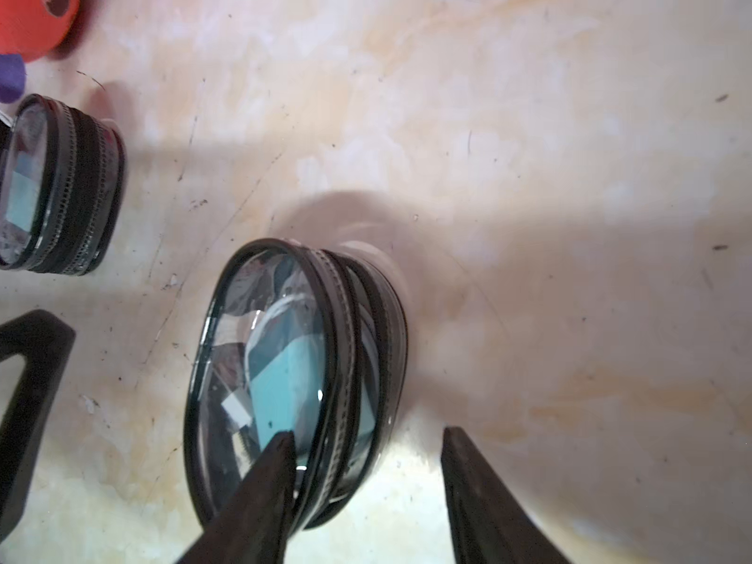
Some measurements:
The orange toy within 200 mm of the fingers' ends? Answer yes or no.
no
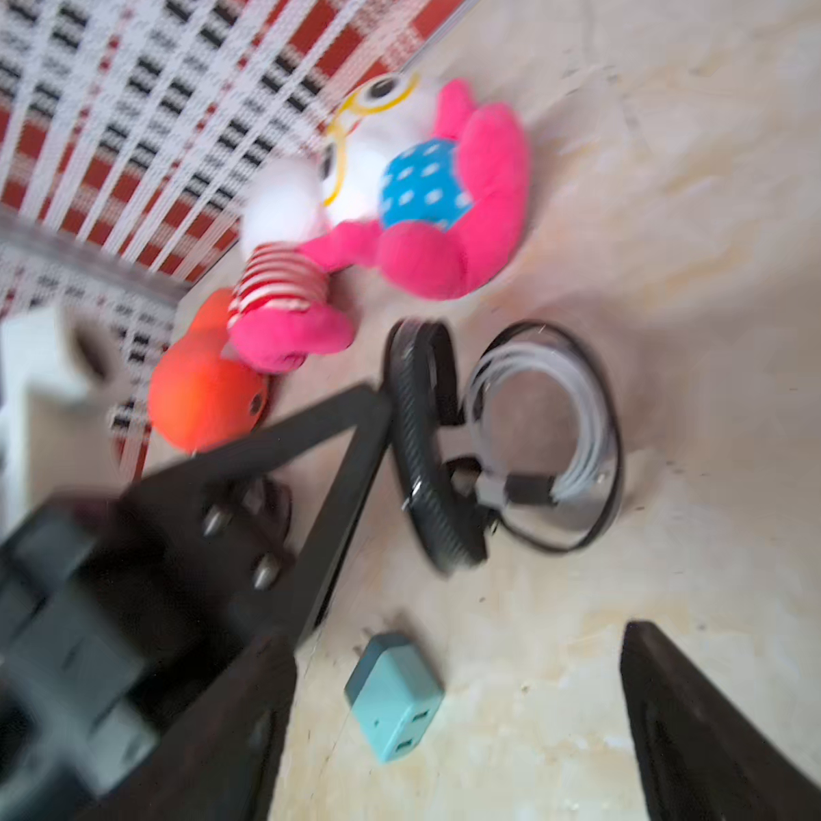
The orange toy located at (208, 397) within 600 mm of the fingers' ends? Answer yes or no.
yes
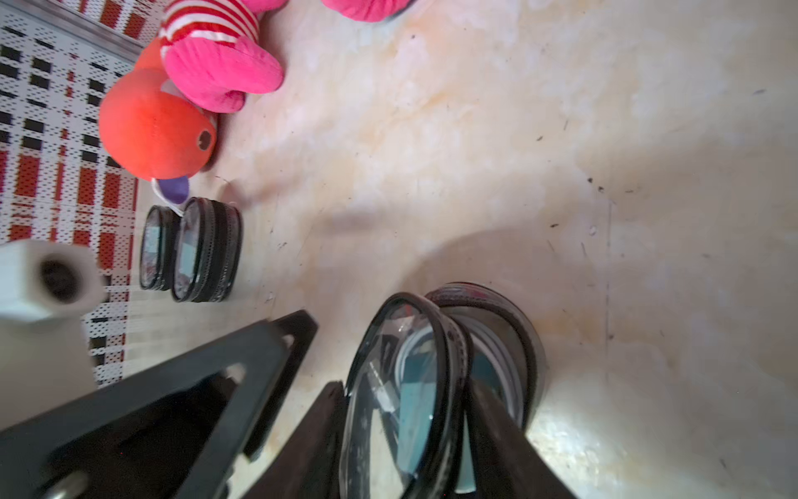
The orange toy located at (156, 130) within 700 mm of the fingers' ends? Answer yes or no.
yes
